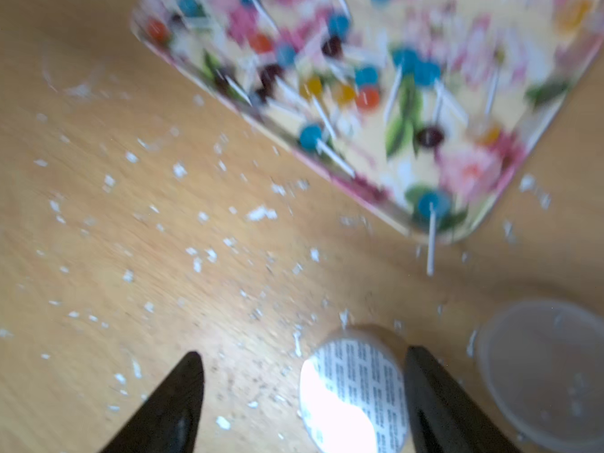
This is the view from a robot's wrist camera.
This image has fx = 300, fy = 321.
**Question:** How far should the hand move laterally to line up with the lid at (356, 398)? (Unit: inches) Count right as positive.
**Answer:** 1.1

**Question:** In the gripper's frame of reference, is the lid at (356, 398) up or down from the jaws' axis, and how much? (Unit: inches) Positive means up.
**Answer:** -2.4

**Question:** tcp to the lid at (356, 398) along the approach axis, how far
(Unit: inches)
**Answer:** 1.1

